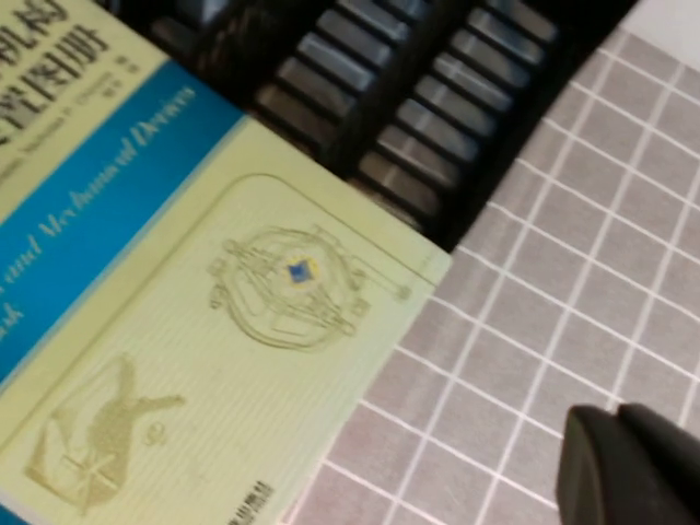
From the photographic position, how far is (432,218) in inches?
16.19

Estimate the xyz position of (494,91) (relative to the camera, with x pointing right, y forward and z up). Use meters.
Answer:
(0.098, 0.446, 0.125)

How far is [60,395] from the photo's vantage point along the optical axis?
0.776 ft

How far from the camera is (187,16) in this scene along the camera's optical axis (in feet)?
1.37

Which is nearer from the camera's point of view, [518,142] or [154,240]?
[154,240]

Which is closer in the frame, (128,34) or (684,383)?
(128,34)

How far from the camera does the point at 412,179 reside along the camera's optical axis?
1.365 feet

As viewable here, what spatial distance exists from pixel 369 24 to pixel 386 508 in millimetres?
303

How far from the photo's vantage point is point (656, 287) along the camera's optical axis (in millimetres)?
431

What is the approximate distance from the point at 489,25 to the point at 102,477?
381 millimetres

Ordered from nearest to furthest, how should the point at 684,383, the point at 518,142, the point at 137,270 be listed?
the point at 137,270, the point at 518,142, the point at 684,383

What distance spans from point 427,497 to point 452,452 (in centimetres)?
2.8

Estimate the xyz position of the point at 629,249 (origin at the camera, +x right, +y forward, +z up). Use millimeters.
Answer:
(183, 435, 18)

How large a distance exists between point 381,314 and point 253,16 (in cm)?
18.1

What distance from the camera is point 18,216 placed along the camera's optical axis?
251 mm

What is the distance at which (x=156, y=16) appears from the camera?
411 millimetres

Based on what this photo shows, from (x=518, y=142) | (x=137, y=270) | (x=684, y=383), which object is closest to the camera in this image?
(x=137, y=270)

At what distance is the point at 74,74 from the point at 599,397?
1.084ft

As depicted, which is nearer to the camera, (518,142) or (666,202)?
(518,142)

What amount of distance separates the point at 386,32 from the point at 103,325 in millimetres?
291

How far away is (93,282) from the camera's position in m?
0.25

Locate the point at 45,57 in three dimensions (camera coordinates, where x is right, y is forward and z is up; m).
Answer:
(-0.123, 0.271, 0.089)

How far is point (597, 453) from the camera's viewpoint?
9.7 cm
